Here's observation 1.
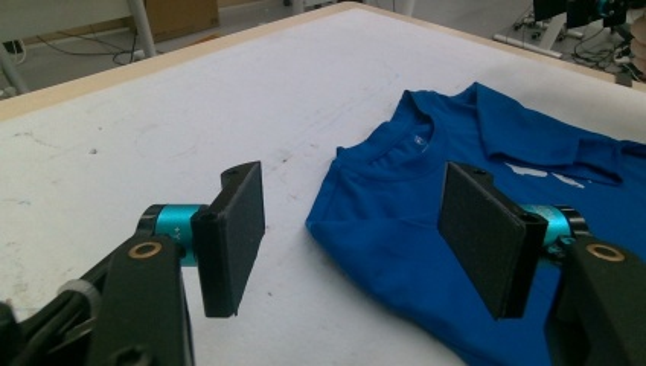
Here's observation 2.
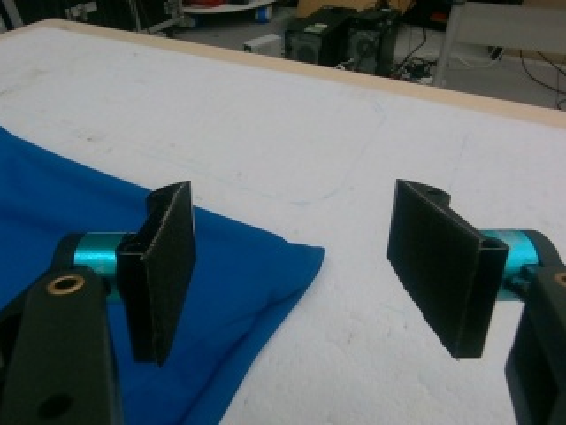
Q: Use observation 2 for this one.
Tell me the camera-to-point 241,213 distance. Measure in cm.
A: 26.8
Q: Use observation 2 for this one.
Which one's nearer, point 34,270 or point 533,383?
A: point 533,383
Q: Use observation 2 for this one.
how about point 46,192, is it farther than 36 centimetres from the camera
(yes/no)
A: No
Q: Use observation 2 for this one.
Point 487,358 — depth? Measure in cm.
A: 19.3
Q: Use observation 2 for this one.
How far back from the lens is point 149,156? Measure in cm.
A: 32.0
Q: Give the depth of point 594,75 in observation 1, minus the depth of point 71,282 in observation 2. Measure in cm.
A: 41.2
